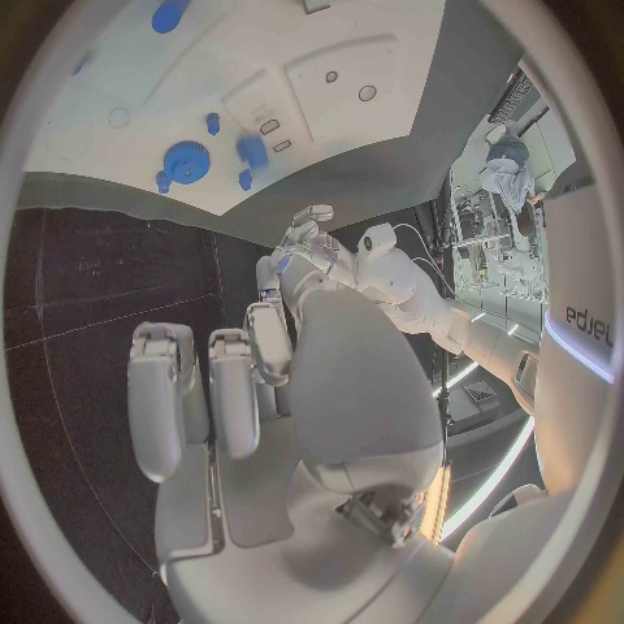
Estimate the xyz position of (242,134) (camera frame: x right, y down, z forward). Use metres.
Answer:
(-0.078, -0.176, 0.165)

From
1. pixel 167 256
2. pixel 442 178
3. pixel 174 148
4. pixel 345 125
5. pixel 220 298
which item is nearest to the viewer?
pixel 174 148

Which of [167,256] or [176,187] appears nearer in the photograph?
[176,187]

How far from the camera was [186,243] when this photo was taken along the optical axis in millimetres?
692

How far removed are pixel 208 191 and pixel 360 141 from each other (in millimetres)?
258

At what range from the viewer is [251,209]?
1.163 ft

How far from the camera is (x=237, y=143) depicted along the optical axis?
17.6cm

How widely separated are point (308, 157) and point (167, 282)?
0.704 meters

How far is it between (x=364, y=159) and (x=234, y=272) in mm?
788

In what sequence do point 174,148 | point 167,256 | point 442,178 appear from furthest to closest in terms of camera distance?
1. point 167,256
2. point 442,178
3. point 174,148

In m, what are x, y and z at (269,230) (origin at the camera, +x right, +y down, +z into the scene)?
(-0.108, -0.197, 0.498)

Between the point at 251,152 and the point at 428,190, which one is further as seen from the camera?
the point at 428,190

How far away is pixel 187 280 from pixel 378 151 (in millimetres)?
821

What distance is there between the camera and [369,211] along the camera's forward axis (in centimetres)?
52.2

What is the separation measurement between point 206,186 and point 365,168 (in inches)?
11.80

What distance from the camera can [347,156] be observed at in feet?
0.840

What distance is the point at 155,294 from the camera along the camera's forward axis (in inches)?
21.87

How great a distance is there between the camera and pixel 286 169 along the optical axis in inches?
10.12

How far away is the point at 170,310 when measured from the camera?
0.616 metres

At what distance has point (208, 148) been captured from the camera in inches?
6.51

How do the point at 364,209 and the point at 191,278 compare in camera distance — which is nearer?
the point at 364,209

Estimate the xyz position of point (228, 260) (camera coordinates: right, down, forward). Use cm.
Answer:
(-41.6, -22.3, 87.1)

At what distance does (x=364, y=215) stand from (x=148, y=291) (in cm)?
85.2
